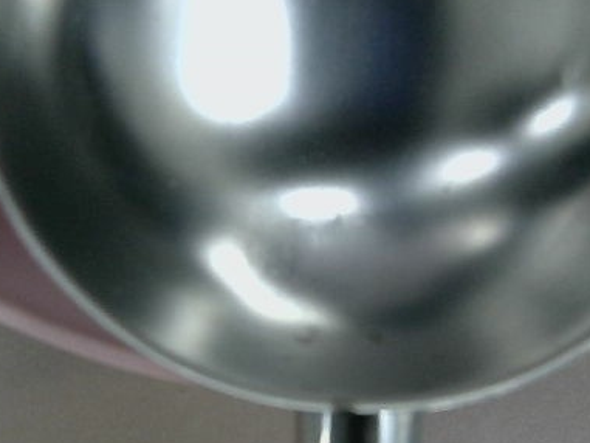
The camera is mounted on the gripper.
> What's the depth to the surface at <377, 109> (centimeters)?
10.3
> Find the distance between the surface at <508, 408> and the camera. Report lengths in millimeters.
237
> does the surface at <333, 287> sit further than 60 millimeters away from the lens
Yes
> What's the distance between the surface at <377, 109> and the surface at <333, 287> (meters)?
0.026
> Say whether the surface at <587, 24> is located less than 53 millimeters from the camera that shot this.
No
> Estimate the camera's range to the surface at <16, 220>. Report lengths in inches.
3.7
